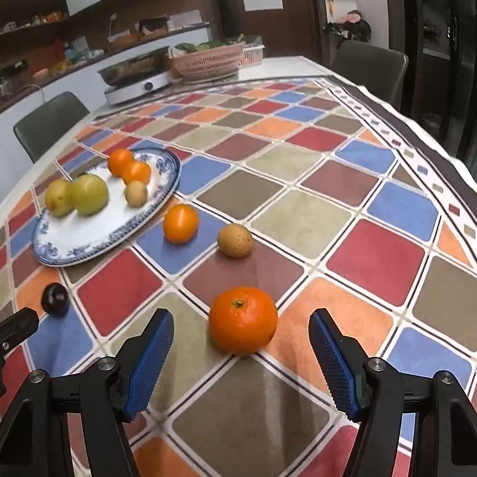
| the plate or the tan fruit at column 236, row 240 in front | the tan fruit |
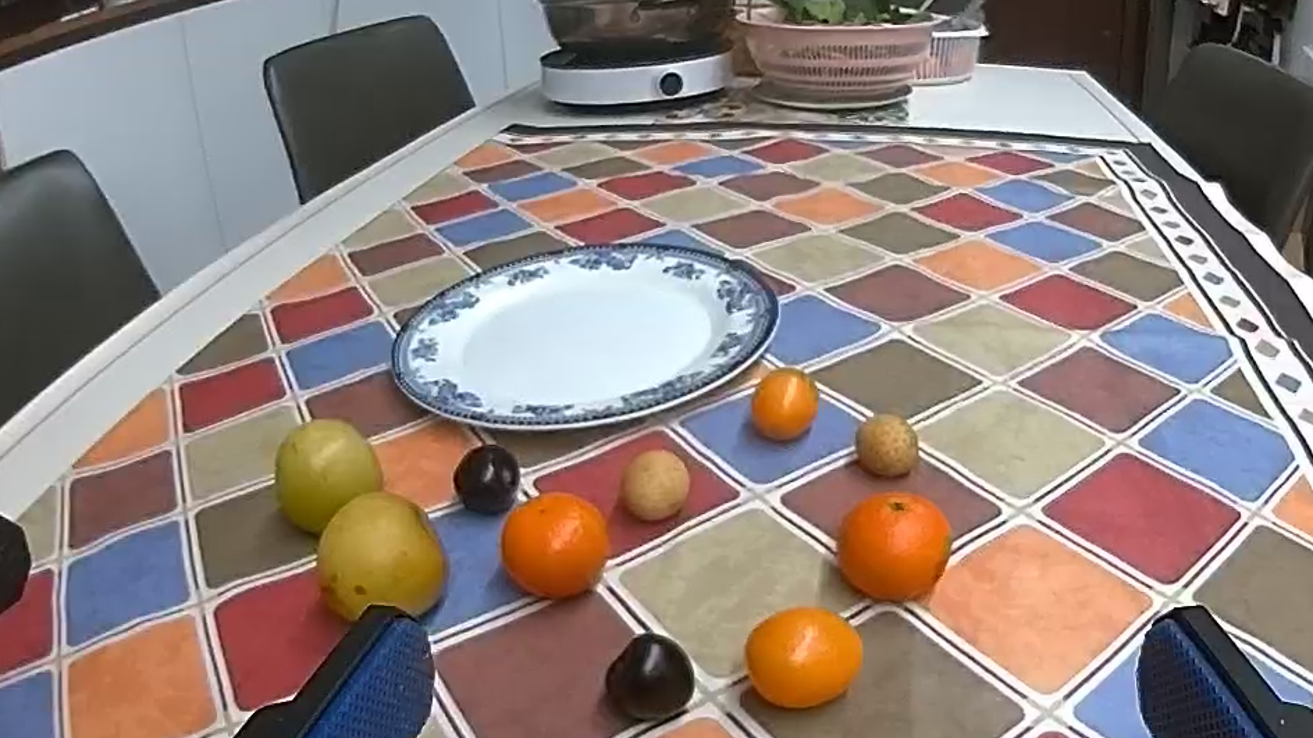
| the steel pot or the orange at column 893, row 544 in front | the orange |
